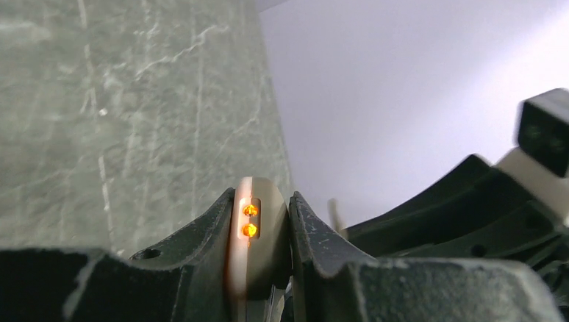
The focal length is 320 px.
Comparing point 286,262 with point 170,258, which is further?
point 286,262

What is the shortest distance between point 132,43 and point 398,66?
0.666 metres

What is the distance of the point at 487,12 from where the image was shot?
2.494ft

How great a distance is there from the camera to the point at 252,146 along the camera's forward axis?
1.999 ft

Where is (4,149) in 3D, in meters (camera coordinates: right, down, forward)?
(-0.175, -0.007, 0.192)

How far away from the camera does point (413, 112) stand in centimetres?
79.1

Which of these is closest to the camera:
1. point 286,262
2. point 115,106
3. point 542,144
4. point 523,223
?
point 286,262

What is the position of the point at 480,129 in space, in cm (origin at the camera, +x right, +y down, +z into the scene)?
(46.0, -7.4, 74.7)

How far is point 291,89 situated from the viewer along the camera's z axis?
0.885 m

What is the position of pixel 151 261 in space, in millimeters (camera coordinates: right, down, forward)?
(-30, 22, 69)

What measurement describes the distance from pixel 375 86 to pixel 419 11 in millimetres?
218

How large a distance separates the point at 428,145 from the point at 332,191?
0.260 m

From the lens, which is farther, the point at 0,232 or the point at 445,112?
the point at 445,112

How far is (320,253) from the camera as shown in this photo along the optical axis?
0.079 meters

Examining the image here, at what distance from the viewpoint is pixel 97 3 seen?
0.298 metres

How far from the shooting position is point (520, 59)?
73.5 centimetres

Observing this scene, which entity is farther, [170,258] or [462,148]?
[462,148]

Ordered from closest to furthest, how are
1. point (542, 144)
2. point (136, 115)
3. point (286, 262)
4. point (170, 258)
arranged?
point (170, 258), point (286, 262), point (542, 144), point (136, 115)

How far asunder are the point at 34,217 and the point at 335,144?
708 millimetres

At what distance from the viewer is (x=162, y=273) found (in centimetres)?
4.5

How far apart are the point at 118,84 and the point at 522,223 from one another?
336 mm

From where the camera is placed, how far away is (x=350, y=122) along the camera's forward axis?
0.833 metres

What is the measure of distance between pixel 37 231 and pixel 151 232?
10.6 centimetres
